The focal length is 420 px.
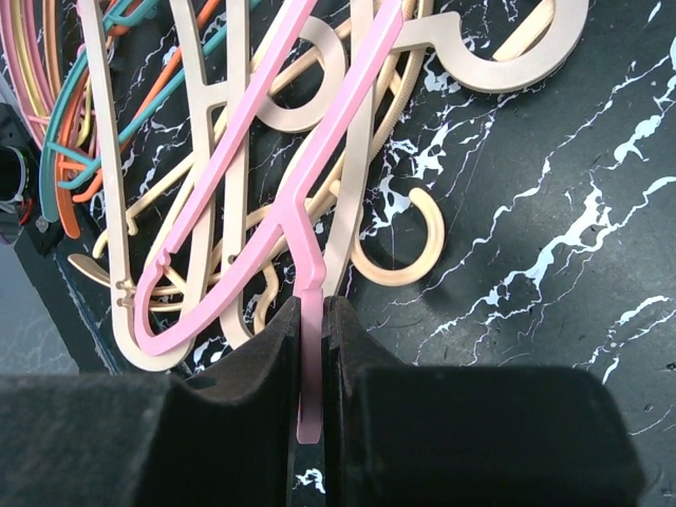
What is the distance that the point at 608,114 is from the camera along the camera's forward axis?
0.230 m

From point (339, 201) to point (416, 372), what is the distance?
0.803ft

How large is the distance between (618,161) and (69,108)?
44.8cm

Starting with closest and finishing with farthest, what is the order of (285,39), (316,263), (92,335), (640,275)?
(316,263) < (640,275) < (285,39) < (92,335)

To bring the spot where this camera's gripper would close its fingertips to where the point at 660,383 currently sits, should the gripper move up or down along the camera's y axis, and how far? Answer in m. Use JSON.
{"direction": "down", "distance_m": 0.052}

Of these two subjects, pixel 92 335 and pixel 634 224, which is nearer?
pixel 634 224

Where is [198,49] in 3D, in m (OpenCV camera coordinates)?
(-0.108, -0.161, 0.318)

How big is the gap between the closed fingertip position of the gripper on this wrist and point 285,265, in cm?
18.1

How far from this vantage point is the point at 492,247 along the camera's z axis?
0.259m

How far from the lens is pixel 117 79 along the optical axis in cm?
41.6

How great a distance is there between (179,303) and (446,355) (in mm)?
228

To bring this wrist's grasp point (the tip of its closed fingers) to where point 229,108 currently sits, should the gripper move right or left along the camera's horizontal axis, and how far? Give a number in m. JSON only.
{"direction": "left", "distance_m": 0.070}

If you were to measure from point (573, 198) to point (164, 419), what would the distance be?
0.843 feet

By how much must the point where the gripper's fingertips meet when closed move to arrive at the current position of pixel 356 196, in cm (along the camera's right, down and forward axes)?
(1.9, -5.6, 11.9)

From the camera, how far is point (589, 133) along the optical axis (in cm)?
23.5

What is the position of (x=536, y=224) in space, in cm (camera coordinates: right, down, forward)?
(11.8, -2.0, 24.8)

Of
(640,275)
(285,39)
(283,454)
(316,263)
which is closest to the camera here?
(283,454)

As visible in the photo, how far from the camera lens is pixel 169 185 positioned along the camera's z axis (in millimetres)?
360

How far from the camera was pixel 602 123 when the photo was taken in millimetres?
232

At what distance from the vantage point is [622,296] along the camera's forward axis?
0.752ft

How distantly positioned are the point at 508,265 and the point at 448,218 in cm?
4.8

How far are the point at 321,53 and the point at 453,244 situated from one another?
6.29 inches

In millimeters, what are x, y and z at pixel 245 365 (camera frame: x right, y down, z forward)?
(-19, 22, 83)

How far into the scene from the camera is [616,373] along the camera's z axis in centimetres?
23.1

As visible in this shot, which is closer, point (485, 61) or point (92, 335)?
point (485, 61)

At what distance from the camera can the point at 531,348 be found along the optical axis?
251mm

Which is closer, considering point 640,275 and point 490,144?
point 640,275
